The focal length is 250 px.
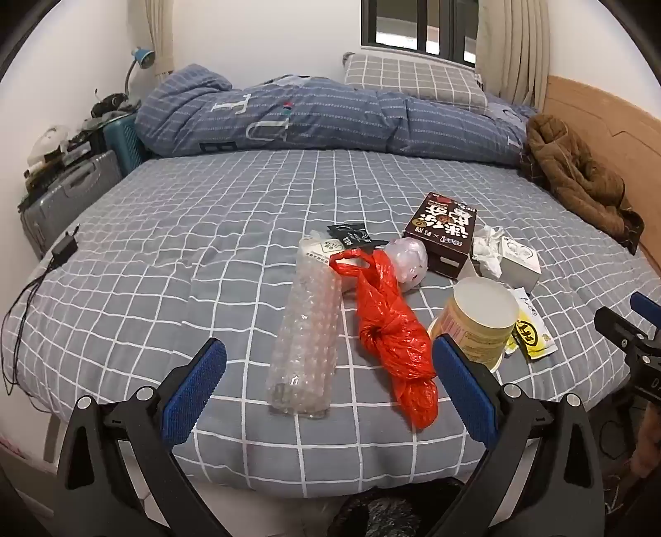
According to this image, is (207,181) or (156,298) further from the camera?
(207,181)

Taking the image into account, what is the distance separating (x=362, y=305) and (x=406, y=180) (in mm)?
488

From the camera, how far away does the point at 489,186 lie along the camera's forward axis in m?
0.62

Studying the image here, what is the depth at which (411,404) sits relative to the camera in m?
0.17

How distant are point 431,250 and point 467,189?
0.41 meters

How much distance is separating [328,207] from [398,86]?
73.4 cm

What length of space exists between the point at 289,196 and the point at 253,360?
0.36 m

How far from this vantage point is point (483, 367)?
7.7cm

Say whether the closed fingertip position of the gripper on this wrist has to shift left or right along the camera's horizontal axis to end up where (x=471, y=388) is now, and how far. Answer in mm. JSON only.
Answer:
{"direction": "right", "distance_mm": 49}

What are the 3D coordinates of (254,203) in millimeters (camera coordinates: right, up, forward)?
(-142, 130, 461)

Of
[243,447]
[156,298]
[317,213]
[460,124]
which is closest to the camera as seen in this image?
[243,447]

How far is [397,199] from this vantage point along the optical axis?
0.49 m

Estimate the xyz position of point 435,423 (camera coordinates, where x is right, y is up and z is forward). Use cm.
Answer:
(9.1, -12.8, 17.3)

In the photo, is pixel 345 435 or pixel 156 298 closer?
pixel 345 435

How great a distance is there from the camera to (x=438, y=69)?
2.581 ft

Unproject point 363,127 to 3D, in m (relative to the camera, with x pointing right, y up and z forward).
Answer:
(0.112, 0.460, 0.711)

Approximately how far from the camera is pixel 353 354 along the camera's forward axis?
228mm

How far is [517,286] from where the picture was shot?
29.3 centimetres

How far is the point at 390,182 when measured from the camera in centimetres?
57.1

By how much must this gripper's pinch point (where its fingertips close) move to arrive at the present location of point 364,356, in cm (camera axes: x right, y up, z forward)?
(3.5, -4.4, 9.6)

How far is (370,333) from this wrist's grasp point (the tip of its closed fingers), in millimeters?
92

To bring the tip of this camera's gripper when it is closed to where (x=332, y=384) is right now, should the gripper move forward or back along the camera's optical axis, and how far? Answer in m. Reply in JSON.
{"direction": "forward", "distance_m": 0.074}

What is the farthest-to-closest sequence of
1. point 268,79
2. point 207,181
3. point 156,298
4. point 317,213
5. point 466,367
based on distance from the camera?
point 268,79
point 207,181
point 317,213
point 156,298
point 466,367

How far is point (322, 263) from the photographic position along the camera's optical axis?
0.884ft

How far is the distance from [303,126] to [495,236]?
25.94 inches

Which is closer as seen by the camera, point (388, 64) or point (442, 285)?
point (442, 285)

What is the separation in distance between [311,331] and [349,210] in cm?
29.8
